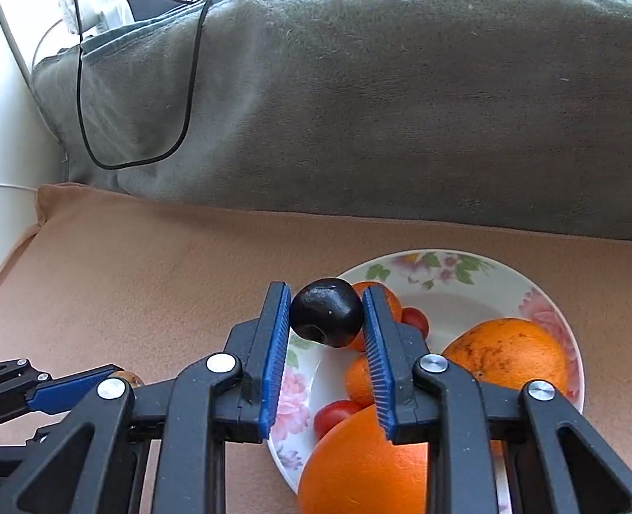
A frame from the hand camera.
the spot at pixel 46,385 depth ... 141 mm
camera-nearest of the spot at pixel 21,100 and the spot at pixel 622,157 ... the spot at pixel 622,157
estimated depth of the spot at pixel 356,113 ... 201 mm
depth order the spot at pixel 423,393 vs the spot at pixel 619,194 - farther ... the spot at pixel 619,194
